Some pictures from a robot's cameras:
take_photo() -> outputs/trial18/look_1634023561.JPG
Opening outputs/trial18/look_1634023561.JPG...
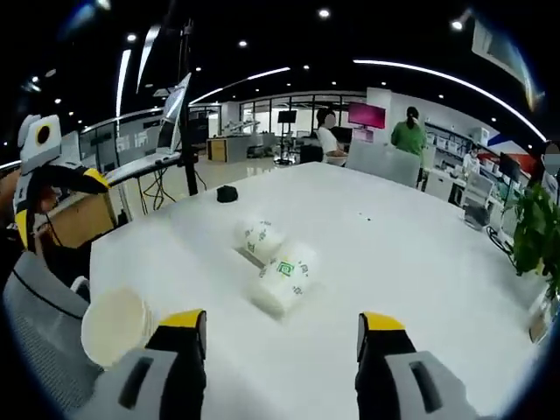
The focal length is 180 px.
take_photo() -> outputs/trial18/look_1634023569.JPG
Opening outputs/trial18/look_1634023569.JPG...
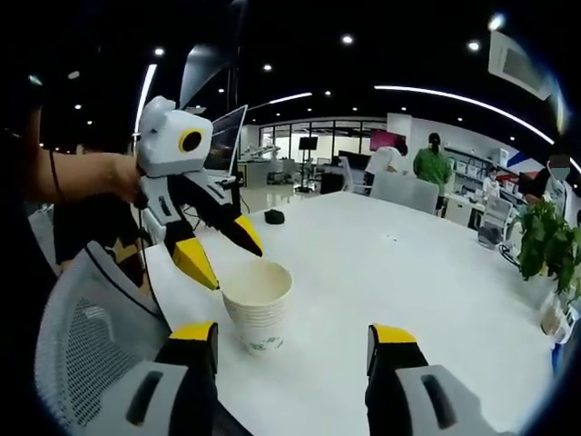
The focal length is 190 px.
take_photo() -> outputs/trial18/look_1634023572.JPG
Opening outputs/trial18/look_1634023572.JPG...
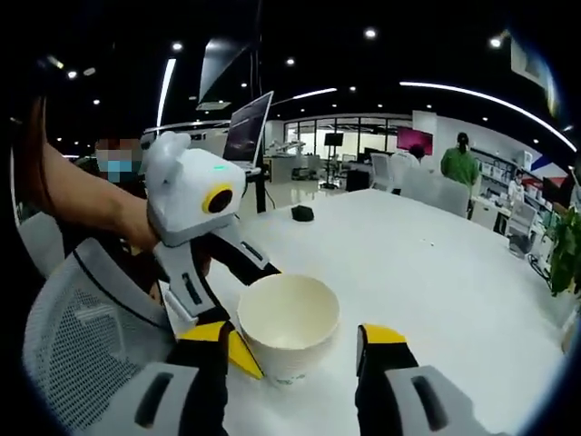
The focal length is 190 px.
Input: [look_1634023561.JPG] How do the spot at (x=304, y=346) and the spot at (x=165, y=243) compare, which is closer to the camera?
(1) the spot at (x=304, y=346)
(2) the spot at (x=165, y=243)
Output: 1
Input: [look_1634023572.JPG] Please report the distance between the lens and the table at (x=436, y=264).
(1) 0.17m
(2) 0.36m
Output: 2
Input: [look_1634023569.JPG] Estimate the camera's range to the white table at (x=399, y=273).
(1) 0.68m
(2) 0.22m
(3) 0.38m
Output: 3
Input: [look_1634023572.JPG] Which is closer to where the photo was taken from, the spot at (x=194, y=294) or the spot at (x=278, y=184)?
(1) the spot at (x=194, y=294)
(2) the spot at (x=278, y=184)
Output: 1
